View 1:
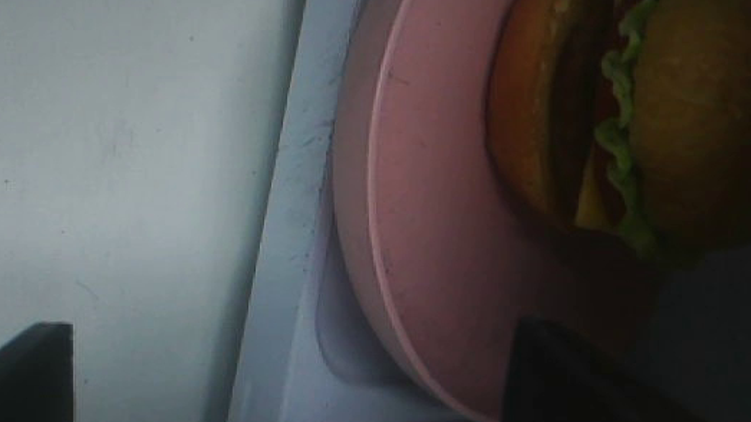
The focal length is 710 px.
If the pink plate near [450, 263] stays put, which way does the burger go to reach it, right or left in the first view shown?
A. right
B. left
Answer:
B
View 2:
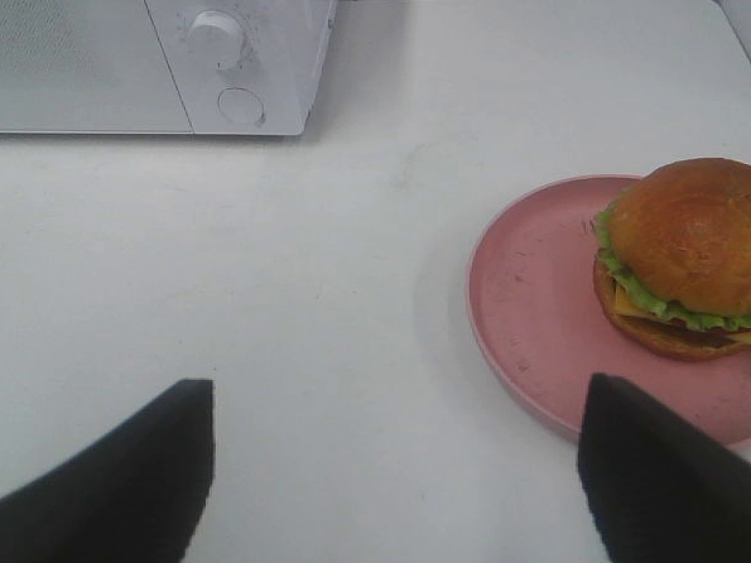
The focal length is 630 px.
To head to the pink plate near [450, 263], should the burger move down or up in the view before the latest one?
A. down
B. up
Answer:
A
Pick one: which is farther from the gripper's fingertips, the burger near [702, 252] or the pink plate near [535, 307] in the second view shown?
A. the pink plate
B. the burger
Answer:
A
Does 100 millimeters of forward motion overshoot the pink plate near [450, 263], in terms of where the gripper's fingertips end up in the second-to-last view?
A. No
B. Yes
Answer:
A
